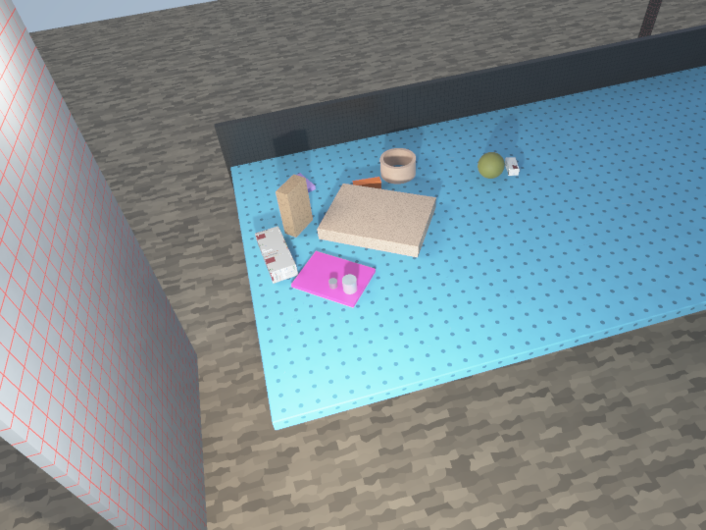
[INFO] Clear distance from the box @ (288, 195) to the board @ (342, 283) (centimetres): 7.6 cm
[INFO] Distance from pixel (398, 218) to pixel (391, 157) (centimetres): 25.4 cm
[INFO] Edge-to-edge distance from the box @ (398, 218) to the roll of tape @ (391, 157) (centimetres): 6.9 cm
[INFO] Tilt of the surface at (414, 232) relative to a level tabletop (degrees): 0 degrees
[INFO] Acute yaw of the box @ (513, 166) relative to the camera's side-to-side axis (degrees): 89 degrees
